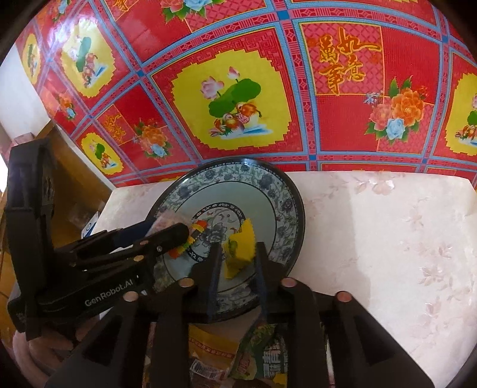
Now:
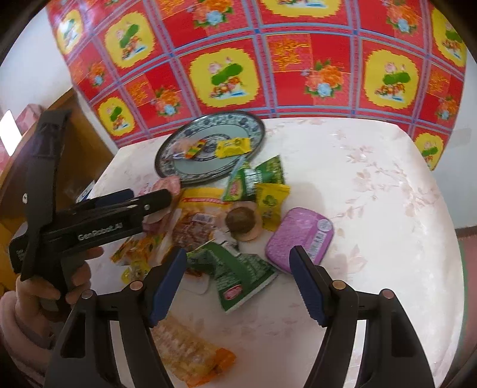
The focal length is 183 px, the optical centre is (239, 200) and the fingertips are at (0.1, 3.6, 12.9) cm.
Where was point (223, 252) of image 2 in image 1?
out of view
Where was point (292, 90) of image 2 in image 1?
[348, 128]
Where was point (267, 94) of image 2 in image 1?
[305, 131]
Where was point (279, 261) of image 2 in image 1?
out of view
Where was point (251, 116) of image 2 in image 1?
[277, 173]
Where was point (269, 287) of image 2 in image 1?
out of view
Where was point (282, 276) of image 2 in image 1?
out of view
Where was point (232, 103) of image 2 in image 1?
[248, 144]
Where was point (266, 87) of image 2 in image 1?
[303, 121]
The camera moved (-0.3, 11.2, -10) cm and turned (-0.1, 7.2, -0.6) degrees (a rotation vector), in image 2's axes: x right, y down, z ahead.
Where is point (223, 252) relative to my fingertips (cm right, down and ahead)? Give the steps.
Match in image 1: out of view, so can't triangulate
Estimated depth ≈ 13.0 cm
Right of the camera = (x - centre x) × depth / focal length = (223 - 239) × 13.0 / 183 = -1.1 cm
Down from the camera = (y - centre y) × depth / focal length = (252 - 200) × 13.0 / 183 = 3.7 cm
From the fingertips = (right, down, depth) - fingertips = (-1.1, 3.7, 13.0) - (0.1, 3.6, 12.9) = (-1.2, 0.1, 0.1) cm
Would the fingertips close on that exact spot? yes
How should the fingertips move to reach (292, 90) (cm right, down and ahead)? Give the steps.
Match in image 1: (348, 128)
Lens distortion: too large to triangulate
Estimated depth ≈ 25.4 cm
Right of the camera ≈ 8.8 cm
Down from the camera ≈ -18.0 cm
From the fingertips = (right, down, depth) - fingertips = (8.8, -18.0, 25.4) - (0.1, 3.6, 12.9) = (8.7, -21.6, 12.5) cm
Would the fingertips close on that exact spot? no
